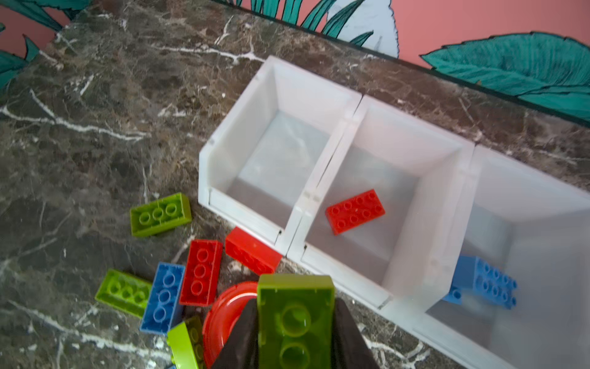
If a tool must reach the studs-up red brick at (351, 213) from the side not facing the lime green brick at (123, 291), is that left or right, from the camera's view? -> Right.
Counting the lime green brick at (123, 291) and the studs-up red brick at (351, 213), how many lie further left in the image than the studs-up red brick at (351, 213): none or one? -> One.
